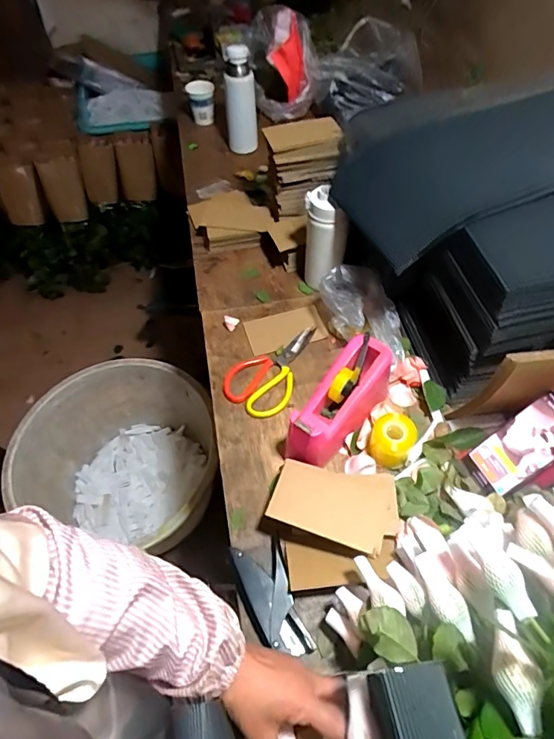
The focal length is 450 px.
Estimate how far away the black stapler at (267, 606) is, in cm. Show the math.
Edge pixels: (251, 551), (289, 653)
True size ≈ 13.3 cm
Size in the image = sqrt((289 - 251)^2 + (653 - 551)^2) = 109 px
Depth = focal length * true size / size in the image = 450 * 13.3 / 109 = 54.9 cm
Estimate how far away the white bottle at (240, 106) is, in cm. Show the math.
Edge pixels: (236, 44), (244, 154)
True size ≈ 26.1 cm
Size in the image = sqrt((244 - 236)^2 + (154 - 44)^2) = 110 px
Depth = focal length * true size / size in the image = 450 * 26.1 / 110 = 106.8 cm
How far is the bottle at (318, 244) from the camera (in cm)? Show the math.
Edge pixels: (317, 187), (317, 289)
True size ≈ 18.1 cm
Size in the image = 289 - 187 = 102 px
Depth = focal length * true size / size in the image = 450 * 18.1 / 102 = 79.9 cm
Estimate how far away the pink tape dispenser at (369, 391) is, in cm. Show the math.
Edge pixels: (385, 344), (295, 460)
True size ≈ 21.4 cm
Size in the image = sqrt((385 - 295)^2 + (460 - 344)^2) = 147 px
Depth = focal length * true size / size in the image = 450 * 21.4 / 147 = 65.5 cm
